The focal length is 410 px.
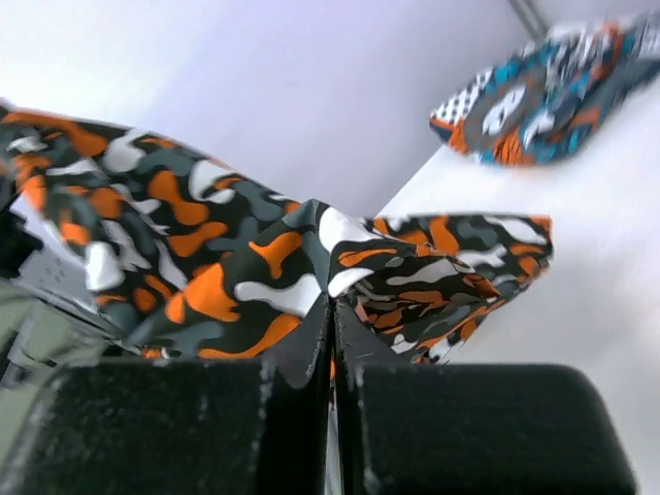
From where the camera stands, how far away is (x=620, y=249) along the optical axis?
16.05 inches

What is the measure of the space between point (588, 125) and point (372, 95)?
15.11 inches

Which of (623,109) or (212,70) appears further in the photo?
(212,70)

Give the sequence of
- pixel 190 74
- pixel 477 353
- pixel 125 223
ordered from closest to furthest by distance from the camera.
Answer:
pixel 125 223, pixel 477 353, pixel 190 74

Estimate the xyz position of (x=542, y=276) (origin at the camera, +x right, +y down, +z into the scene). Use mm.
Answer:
(244, 26, 455)

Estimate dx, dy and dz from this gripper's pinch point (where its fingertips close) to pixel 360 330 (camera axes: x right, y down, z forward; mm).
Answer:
(9, 1, -52)

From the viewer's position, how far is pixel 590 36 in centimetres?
57.3

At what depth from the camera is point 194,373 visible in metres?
0.036

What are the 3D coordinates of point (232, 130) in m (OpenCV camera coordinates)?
(-0.168, -0.223, 0.744)

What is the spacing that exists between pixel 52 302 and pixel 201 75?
428mm

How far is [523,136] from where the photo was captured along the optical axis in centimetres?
54.0

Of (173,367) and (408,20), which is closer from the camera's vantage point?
(173,367)

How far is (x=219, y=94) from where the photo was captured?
0.712m

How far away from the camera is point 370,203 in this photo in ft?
2.851

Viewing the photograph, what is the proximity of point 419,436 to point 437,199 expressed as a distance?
69.5 cm

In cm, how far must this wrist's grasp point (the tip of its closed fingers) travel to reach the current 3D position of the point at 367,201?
73.2

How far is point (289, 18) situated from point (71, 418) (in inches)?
30.17

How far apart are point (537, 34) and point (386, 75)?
309 millimetres

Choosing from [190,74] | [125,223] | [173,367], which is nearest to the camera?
[173,367]

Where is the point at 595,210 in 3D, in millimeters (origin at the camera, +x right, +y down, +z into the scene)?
(303, -48, 453)

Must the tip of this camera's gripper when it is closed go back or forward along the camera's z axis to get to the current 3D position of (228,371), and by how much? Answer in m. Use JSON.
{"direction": "back", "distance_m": 0.113}

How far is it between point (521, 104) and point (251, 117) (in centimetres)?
44.7

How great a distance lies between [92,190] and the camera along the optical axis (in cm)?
29.3

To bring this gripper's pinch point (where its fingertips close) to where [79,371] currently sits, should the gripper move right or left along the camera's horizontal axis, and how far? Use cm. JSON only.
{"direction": "left", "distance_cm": 2.1}

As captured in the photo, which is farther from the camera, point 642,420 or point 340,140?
point 340,140

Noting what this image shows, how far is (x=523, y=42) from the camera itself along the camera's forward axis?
78.6 cm

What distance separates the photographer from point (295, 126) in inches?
30.10
